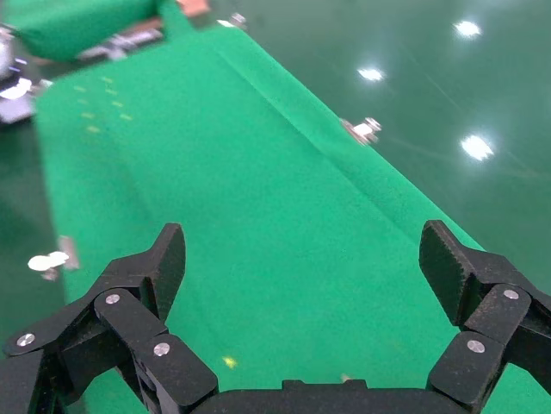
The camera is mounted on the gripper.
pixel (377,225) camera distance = 0.572m
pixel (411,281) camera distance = 0.513m
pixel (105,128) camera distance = 0.800m
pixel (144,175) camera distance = 0.703m
